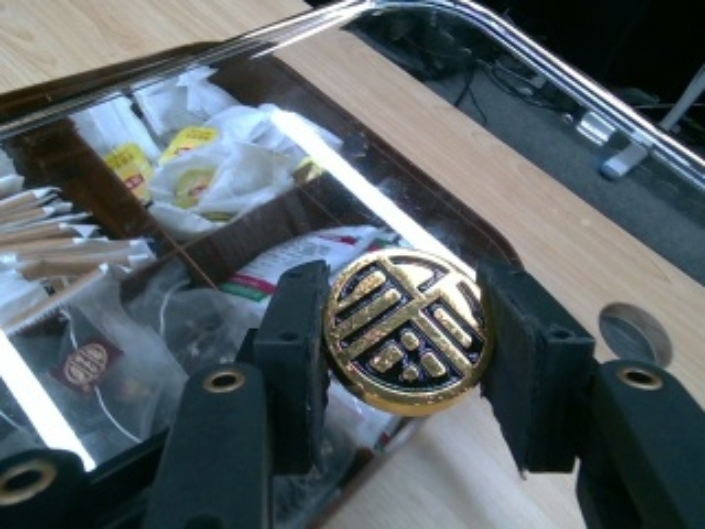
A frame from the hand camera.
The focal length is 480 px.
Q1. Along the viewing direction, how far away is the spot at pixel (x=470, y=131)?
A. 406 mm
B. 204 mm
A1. A

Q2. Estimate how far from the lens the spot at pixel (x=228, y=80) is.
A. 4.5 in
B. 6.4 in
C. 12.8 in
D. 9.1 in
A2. C

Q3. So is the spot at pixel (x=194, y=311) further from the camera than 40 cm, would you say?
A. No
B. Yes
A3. A

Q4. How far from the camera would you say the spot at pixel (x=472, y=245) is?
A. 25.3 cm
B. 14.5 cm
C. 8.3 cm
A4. A

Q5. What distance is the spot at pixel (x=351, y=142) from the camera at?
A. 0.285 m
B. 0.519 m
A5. A

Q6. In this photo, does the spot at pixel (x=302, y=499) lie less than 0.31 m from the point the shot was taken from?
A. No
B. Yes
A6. B

